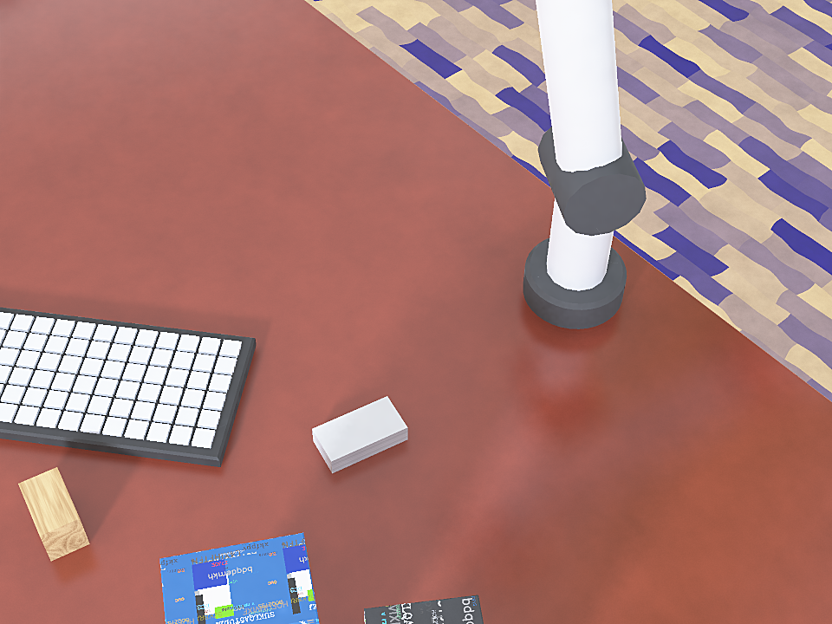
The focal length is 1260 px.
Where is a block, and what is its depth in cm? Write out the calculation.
Location: (360, 434)
Opposite edges: (320, 452), (400, 416)
Size in the image = √((400 − 320)² + (452 − 416)²) = 88 px
True size ≈ 7.4 cm
Distance from the camera = focal length × true size / size in the image = 1260 × 7.4 / 88 = 106.0 cm
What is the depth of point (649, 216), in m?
2.471
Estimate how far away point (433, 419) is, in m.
1.079
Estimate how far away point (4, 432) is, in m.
1.053
